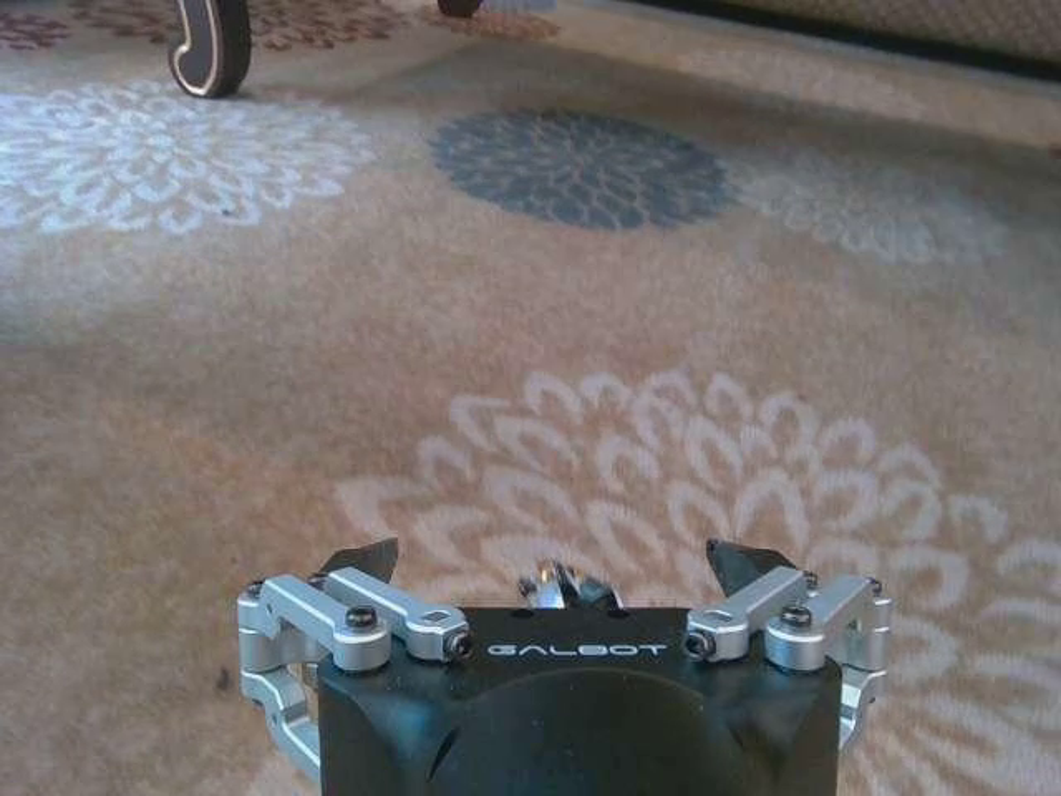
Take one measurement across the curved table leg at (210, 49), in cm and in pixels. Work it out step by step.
Real size ≈ 9.2 cm
Edges: (174, 49), (251, 49)
Size in pixels = 251 - 174 = 77 px
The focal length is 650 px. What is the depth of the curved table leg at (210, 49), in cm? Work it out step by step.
Distance from the camera = focal length × real size / size in pixels = 650 × 9.2 / 77 = 77.7 cm
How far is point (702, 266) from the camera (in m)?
0.617
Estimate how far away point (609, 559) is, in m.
0.351
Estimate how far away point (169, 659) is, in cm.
28.6
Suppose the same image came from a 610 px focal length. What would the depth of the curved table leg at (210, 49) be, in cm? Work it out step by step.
Distance from the camera = focal length × real size / size in pixels = 610 × 9.2 / 77 = 72.9 cm
